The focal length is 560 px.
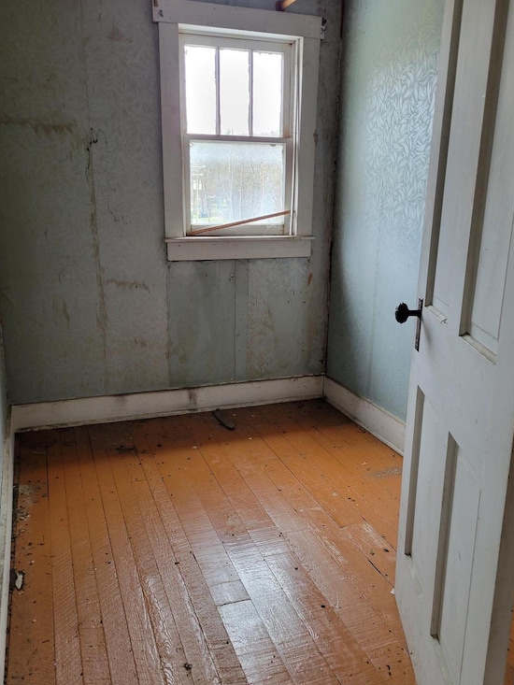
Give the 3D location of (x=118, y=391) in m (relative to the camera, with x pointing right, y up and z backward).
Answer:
(-0.82, -0.29, -3.29)

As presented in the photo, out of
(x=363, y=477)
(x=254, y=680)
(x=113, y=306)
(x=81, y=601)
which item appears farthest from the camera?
(x=113, y=306)

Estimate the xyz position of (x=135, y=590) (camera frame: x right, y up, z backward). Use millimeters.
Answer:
(-418, -849, -1886)

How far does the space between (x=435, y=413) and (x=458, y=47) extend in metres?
0.90

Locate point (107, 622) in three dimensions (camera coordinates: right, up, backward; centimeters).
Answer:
(-47, -88, -173)

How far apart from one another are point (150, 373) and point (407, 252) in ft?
5.30

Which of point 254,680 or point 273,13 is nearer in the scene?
point 254,680

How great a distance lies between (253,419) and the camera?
3.39m

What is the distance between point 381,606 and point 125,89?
2.70 m

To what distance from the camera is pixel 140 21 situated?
2903mm

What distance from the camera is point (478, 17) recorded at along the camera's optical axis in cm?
122

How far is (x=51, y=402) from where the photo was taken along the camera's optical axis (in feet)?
10.3

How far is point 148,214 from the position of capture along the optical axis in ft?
10.3

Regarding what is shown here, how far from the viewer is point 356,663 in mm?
1580

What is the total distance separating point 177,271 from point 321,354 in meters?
1.11

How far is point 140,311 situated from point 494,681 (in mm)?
2613

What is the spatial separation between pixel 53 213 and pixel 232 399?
150 centimetres

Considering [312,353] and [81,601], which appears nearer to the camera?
[81,601]

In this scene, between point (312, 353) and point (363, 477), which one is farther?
point (312, 353)

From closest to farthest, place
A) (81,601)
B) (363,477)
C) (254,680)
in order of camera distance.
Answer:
(254,680)
(81,601)
(363,477)

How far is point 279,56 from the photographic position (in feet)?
10.6

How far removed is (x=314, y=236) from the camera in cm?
349

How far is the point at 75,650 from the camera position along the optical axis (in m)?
1.62
